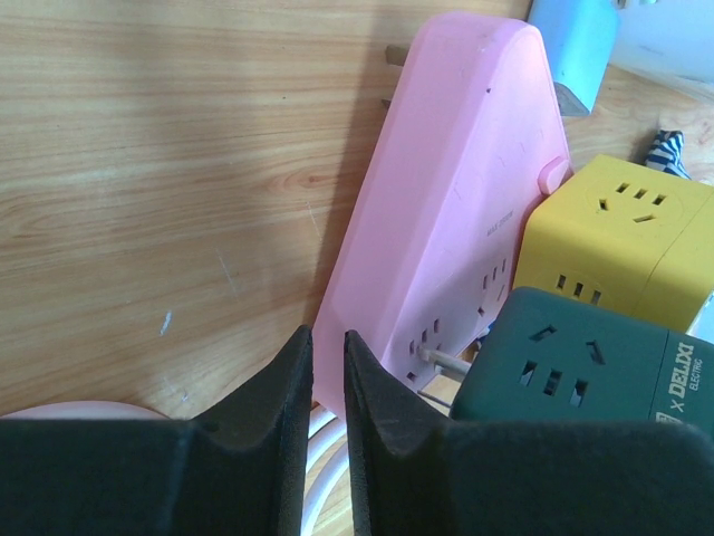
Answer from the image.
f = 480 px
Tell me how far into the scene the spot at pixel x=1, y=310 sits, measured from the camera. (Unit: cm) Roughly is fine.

It's roughly 10 centimeters from the lens.

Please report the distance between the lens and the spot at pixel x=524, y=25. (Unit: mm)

137 millimeters, roughly.

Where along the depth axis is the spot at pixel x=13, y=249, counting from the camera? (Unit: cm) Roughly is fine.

10 centimeters.

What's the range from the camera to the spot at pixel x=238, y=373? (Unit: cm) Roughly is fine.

Looks like 16 centimeters.

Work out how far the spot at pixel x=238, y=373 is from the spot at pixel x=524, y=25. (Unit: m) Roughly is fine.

Close to 0.13 meters.

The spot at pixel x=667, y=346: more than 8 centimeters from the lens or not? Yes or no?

yes

